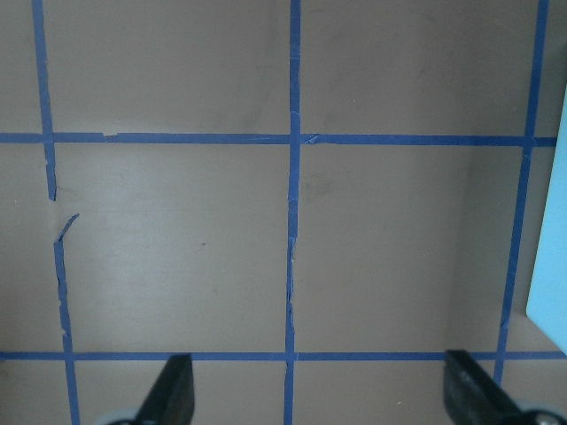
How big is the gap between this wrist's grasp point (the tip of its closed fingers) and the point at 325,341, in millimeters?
311

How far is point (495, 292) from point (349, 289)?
16.0cm

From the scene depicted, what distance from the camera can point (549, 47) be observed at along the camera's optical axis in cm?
39.8

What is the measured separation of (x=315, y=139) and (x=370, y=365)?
25.9 cm

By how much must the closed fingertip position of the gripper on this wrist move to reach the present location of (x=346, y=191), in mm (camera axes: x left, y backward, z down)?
(-51, -264, -79)

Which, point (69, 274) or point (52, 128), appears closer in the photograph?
point (52, 128)

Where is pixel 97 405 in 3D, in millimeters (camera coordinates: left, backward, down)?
(214, -470, 220)

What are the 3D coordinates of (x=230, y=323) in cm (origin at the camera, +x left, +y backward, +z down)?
(6.0, -45.1, 12.2)

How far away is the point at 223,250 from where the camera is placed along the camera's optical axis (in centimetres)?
43.4

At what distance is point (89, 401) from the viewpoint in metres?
0.468

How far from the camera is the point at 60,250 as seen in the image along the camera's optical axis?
43.1 cm

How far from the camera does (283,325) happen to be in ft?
1.485

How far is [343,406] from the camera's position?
0.474 meters

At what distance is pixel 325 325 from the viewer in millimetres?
454

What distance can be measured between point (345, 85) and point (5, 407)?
0.519 meters

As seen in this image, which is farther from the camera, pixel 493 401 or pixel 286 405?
pixel 286 405

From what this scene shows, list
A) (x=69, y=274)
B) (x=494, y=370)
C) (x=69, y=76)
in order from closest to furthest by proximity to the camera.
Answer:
(x=69, y=76) → (x=69, y=274) → (x=494, y=370)

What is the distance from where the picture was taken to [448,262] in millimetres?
441

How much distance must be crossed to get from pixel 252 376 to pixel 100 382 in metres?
0.171

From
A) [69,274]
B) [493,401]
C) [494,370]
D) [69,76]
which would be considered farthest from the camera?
[494,370]

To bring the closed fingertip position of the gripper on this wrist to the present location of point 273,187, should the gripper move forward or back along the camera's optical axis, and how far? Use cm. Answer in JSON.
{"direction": "forward", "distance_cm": 26.1}

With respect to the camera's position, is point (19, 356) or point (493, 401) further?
point (19, 356)

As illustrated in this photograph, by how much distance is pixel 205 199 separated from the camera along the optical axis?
0.423m

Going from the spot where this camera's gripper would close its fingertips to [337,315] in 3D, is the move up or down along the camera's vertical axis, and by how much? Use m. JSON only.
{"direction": "down", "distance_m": 0.055}

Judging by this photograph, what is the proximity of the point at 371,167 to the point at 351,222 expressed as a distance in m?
0.060

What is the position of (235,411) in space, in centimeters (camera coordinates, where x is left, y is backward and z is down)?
(5.8, -47.3, 22.9)

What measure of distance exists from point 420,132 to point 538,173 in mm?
132
